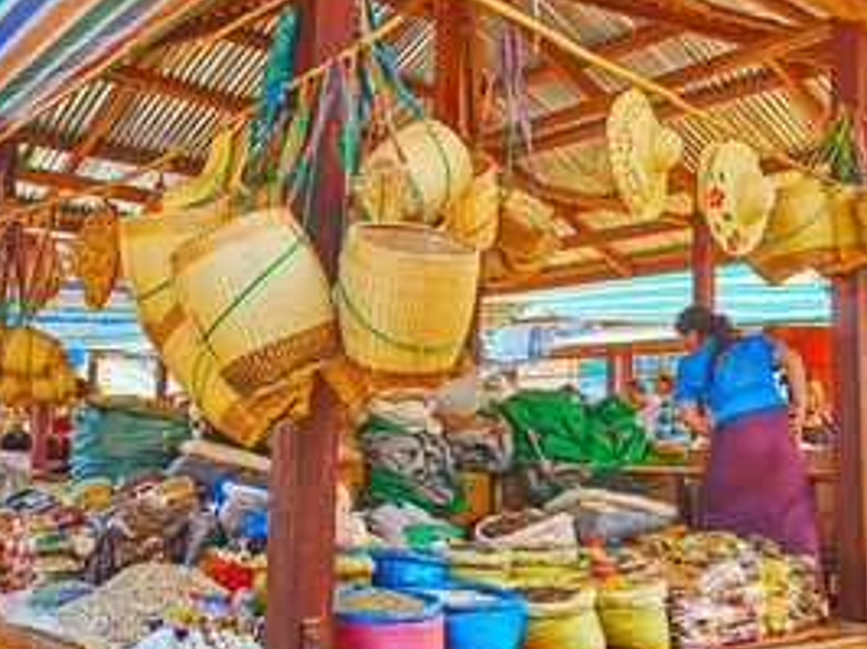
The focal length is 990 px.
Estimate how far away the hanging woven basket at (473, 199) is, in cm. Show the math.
Edge pixels: (494, 163), (458, 236)
True size: about 28.0 cm
Size in the image = sqrt((494 - 458)^2 + (236 - 163)^2) = 81 px
Distance = focal length * true size / size in the image = 990 * 28.0 / 81 = 342.2 cm
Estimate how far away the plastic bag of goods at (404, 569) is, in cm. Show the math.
Edge pixels: (372, 568), (449, 570)
True size: about 28.3 cm
Size in the image = sqrt((449 - 372)^2 + (570 - 568)^2) = 77 px
Distance = focal length * true size / size in the image = 990 * 28.3 / 77 = 363.9 cm
